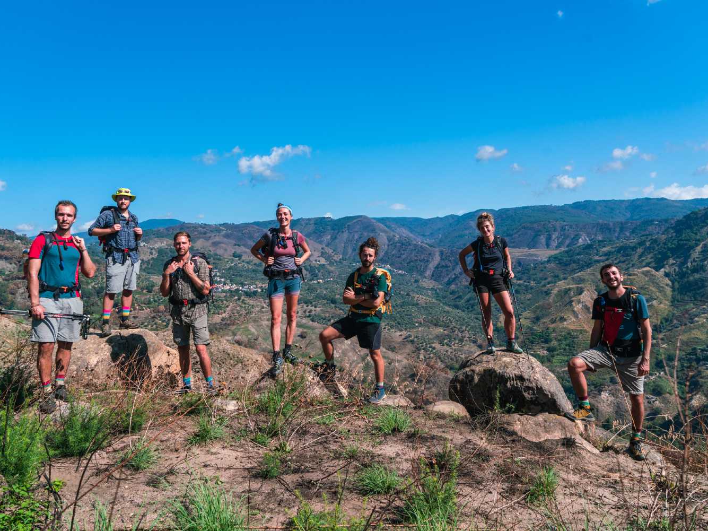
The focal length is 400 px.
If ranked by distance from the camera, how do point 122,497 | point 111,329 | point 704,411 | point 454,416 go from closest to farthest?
point 122,497
point 704,411
point 454,416
point 111,329

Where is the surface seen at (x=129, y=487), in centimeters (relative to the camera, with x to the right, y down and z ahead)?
(-185, 183, 337)

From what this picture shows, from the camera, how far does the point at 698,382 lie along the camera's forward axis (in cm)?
7071

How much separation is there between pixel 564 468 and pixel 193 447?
393 cm

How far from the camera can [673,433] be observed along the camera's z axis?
13.7ft

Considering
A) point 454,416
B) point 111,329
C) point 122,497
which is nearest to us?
point 122,497

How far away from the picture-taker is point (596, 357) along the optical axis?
559cm

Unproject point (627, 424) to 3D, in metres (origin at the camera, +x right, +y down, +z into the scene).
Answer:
(2.98, 1.73, 4.35)

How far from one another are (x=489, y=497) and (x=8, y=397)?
5.39m

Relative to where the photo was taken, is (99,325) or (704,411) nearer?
(704,411)

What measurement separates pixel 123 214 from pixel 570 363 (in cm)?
739

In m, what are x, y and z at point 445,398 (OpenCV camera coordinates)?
(1.81, 2.62, 7.90)

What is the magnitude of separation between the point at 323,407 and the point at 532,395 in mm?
3495

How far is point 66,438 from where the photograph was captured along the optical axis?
3.80 metres

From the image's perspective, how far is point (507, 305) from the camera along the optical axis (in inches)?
251

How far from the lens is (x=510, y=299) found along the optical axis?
6441mm

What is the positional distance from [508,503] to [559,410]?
3515 millimetres

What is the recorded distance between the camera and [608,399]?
7034cm

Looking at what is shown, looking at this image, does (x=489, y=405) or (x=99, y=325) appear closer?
(x=489, y=405)

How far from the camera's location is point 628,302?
540 cm

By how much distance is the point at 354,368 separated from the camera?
6921 mm

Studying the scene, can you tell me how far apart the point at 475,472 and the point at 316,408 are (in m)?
2.14

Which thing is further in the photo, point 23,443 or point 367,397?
point 367,397
